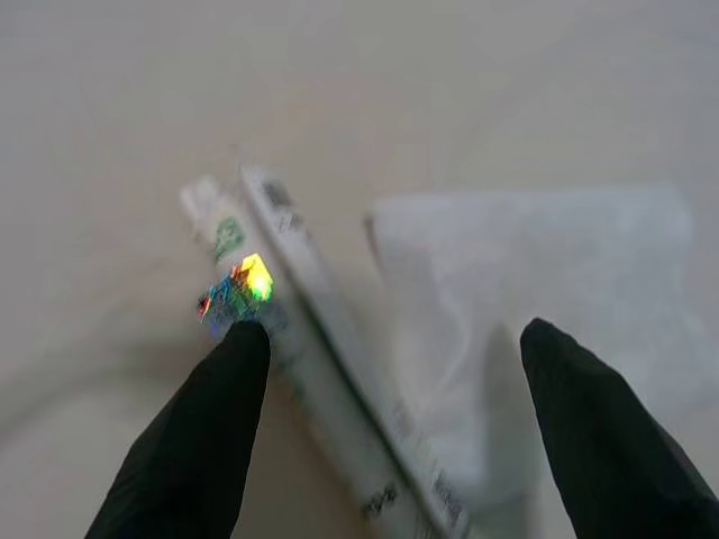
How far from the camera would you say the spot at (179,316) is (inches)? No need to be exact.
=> 4 inches
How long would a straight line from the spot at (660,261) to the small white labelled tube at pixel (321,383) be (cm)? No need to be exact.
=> 10 centimetres
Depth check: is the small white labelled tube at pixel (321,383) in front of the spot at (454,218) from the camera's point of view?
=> Yes
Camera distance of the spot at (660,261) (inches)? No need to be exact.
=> 5 inches
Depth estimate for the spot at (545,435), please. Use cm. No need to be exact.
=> 9 centimetres
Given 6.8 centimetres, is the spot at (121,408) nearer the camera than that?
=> No
